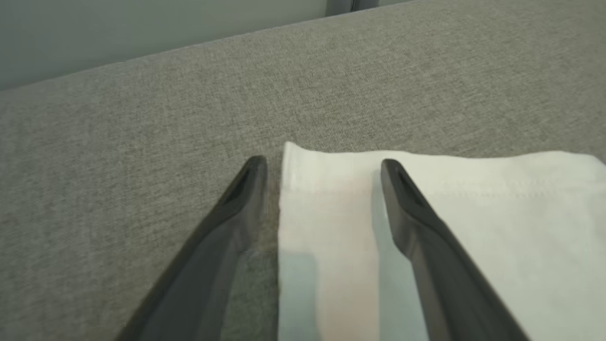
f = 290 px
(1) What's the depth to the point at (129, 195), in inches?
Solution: 3.6
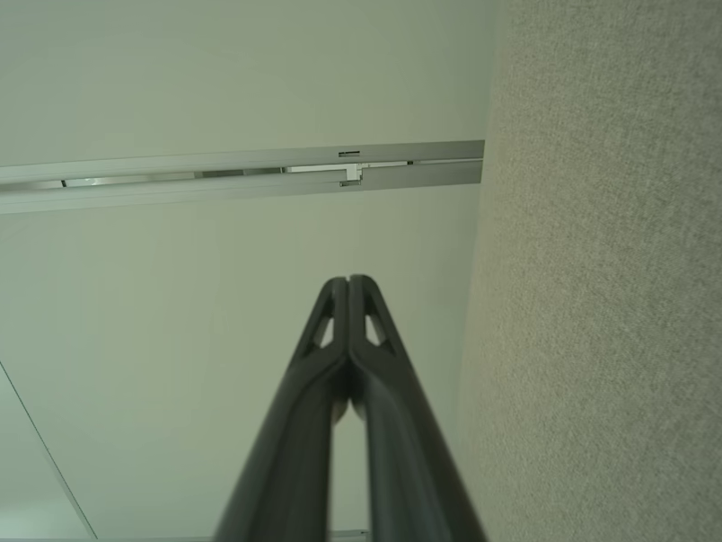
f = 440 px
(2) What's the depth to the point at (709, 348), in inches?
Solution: 6.5
